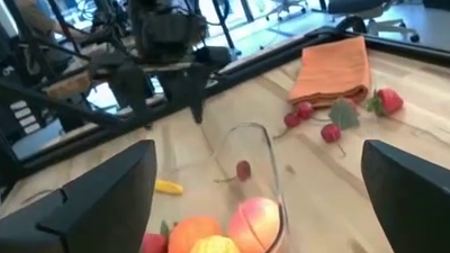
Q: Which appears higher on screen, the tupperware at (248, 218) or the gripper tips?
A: In the image, the gripper tips appear higher than the tupperware at (248, 218).
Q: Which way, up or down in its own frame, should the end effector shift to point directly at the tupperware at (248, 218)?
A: It's down.
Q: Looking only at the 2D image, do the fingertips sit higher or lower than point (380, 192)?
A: The fingertips are higher in the 2D image.
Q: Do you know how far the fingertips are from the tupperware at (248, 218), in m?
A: Close to 0.215 m.
